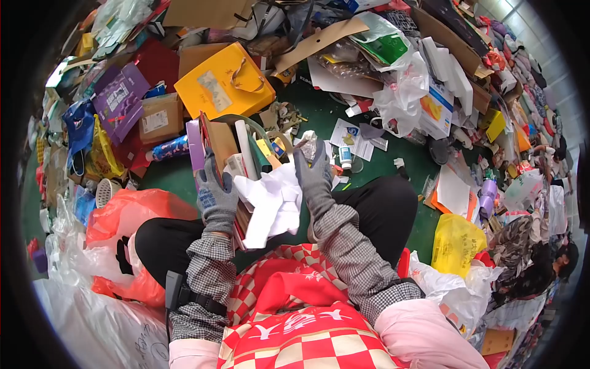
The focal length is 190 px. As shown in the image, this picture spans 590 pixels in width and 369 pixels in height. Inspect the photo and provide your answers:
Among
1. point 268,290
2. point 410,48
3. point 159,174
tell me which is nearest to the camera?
point 268,290

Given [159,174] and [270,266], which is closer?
[270,266]

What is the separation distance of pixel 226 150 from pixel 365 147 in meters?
0.631

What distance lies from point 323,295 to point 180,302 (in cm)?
26.4

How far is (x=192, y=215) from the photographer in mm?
442

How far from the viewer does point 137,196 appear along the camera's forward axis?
371 millimetres

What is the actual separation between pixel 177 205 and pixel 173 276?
0.247 meters

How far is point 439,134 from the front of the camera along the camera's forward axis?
2.660 ft

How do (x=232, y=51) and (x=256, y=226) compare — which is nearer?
(x=256, y=226)

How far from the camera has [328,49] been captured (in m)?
0.679

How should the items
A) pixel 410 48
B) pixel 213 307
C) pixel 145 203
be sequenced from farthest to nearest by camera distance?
pixel 410 48 → pixel 145 203 → pixel 213 307

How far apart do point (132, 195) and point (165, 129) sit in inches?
15.87

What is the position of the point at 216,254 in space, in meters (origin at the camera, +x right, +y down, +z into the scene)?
(-0.149, 0.113, 0.277)

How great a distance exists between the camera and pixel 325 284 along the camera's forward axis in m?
0.335

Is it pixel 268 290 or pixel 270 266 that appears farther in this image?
pixel 270 266

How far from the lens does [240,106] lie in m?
0.682

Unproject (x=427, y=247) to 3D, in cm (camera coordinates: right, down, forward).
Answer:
(66.0, 32.8, 83.6)

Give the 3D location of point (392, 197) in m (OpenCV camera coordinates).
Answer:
(0.179, 0.022, 0.364)

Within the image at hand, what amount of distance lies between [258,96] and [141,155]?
2.060 ft

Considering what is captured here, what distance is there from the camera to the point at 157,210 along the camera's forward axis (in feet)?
1.311

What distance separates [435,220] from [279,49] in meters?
1.246

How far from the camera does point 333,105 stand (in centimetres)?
87.3

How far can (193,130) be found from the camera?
39.3cm
